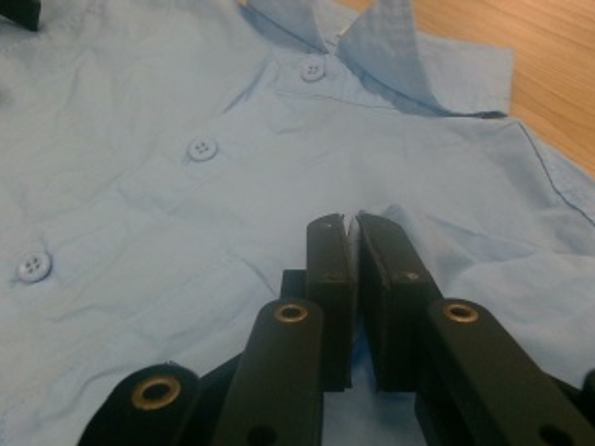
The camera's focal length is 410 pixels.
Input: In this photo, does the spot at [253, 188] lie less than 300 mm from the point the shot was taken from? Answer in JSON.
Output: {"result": true}
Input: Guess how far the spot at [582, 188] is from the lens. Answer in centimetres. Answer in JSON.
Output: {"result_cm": 14.1}
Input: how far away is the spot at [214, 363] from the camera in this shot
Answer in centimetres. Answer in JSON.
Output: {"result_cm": 12.4}
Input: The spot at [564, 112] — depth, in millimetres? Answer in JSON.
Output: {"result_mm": 172}
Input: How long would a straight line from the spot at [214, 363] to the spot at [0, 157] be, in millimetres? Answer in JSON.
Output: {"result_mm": 146}
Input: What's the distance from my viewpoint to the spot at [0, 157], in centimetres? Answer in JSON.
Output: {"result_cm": 18.8}
